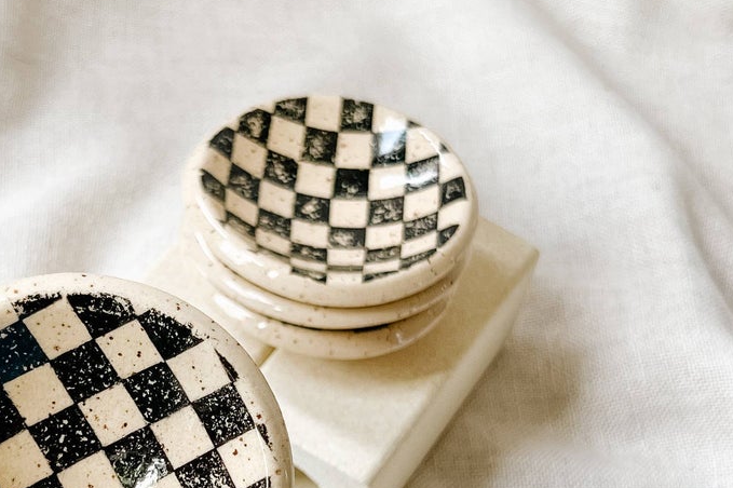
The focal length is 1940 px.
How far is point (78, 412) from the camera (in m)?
0.392
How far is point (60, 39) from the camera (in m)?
0.554
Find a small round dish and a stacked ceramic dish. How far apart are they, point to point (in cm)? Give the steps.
Small round dish: at (80, 486), depth ≈ 39.2 cm
Stacked ceramic dish: at (329, 226), depth ≈ 45.4 cm
Difference across the image ≈ 8.0 cm
Depth difference = 45.4 - 39.2 = 6.2 cm
Straight-line distance = sqrt(difference across the image^2 + depth difference^2) = sqrt(8.0^2 + 6.2^2) = 10.1 cm
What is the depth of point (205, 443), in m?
0.389
